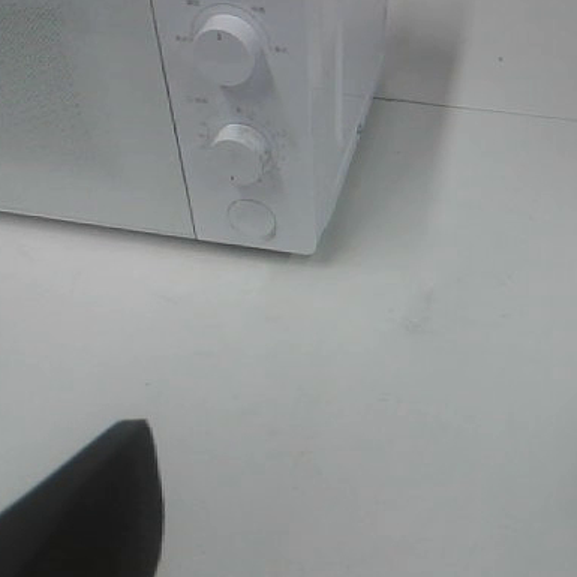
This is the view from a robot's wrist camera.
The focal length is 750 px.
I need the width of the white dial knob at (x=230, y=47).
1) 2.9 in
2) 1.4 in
2
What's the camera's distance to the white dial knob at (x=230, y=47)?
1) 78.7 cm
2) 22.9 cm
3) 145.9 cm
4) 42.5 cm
4
